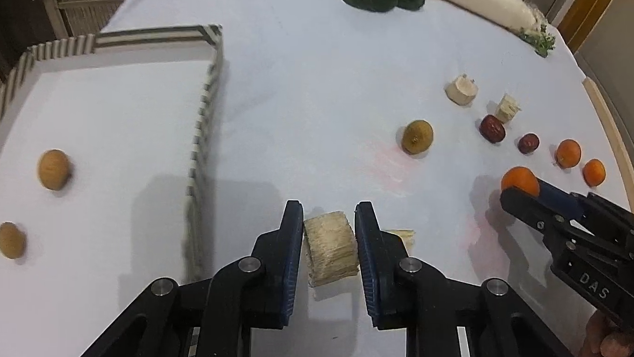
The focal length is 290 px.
[request] The brown round fruit at pixel 418,133 less wide than 0.44 inches?
[a] No
[b] Yes
[reply] [a]
[request] Let me know the depth of the brown round fruit at pixel 418,133.
[a] 14.4 inches
[b] 8.0 inches
[reply] [b]
[request] The pale cut chunk at pixel 329,237 is how far from the camera?
[a] 4.7 inches
[b] 7.0 inches
[c] 10.6 inches
[reply] [a]
[request] distance camera the striped tray
[a] 3.9 inches
[b] 5.7 inches
[c] 8.3 inches
[d] 12.0 inches
[reply] [c]
